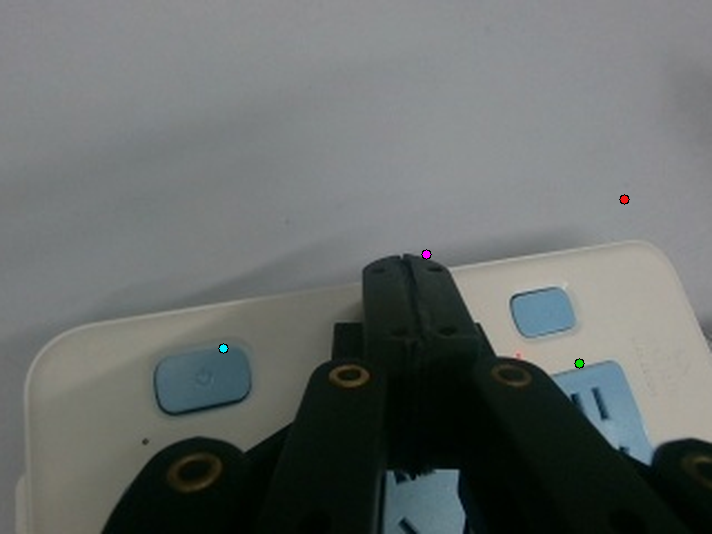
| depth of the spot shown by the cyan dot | 10 cm |
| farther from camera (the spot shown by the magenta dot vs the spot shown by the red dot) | the spot shown by the red dot |
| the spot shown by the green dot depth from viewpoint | 12 cm |
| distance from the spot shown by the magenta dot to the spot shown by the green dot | 6 cm |
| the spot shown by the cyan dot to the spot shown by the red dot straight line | 16 cm |
